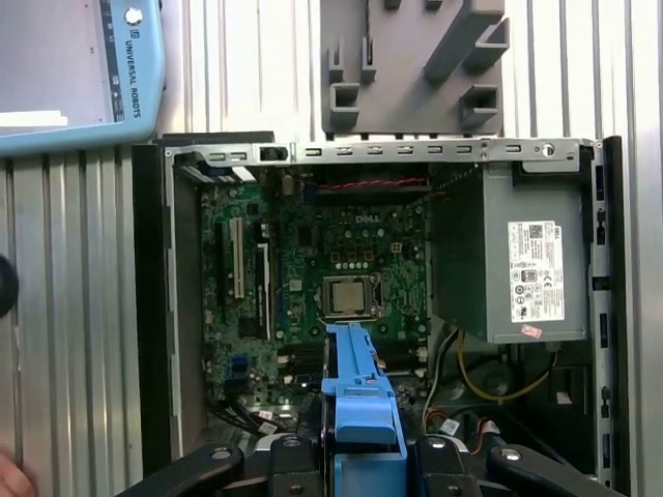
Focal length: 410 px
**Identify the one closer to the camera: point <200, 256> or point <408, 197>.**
point <408, 197>

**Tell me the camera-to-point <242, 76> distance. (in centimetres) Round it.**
46 cm

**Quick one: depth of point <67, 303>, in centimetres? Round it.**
45 cm

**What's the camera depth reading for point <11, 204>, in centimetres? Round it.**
45 cm

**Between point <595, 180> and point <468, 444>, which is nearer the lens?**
point <595, 180>

